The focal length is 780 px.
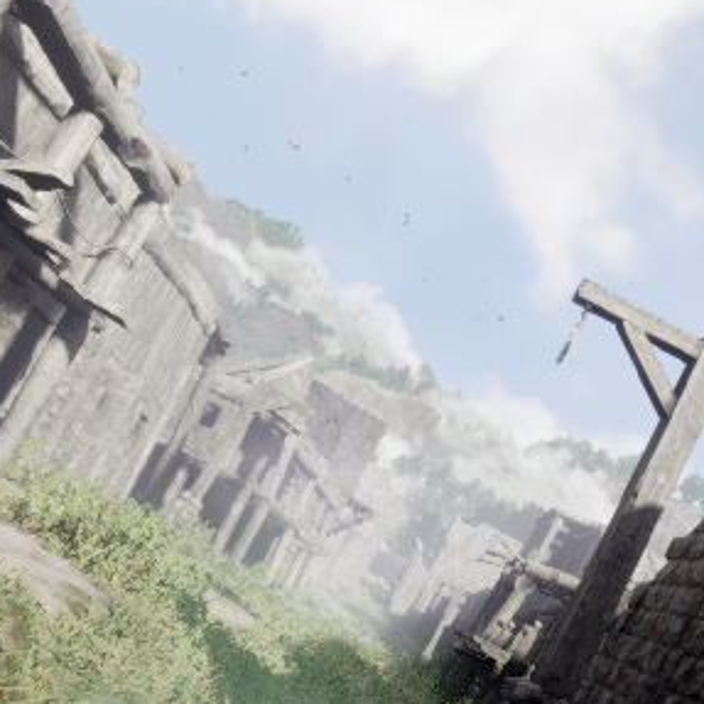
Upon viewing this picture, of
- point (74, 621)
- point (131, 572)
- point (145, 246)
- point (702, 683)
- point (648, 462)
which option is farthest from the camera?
point (145, 246)

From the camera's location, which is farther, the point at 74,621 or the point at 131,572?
the point at 131,572

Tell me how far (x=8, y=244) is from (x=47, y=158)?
120 cm

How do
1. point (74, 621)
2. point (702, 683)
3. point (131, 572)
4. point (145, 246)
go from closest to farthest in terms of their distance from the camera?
1. point (74, 621)
2. point (131, 572)
3. point (702, 683)
4. point (145, 246)

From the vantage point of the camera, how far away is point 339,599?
54.4 metres

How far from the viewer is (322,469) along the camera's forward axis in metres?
31.5

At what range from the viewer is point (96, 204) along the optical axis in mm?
14376

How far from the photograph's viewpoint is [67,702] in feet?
10.2

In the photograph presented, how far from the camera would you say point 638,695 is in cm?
1010

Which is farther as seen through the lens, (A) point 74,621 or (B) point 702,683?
(B) point 702,683

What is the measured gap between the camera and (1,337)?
13.1 meters

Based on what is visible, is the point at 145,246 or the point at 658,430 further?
the point at 145,246

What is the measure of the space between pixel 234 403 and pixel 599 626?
22.4 metres

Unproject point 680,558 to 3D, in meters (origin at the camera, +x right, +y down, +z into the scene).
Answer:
(4.66, 2.95, 11.37)

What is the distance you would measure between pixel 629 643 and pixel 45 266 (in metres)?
9.56

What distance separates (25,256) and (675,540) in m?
9.89

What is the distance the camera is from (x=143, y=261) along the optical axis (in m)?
16.8

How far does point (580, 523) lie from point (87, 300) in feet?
115

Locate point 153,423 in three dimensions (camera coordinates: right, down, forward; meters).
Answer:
(-5.23, 1.87, 20.28)

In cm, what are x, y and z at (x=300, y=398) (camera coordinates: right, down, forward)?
(-230, 202, 3367)

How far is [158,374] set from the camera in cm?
1965

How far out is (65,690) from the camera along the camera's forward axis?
3.36 metres

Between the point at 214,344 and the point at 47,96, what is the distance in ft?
38.7
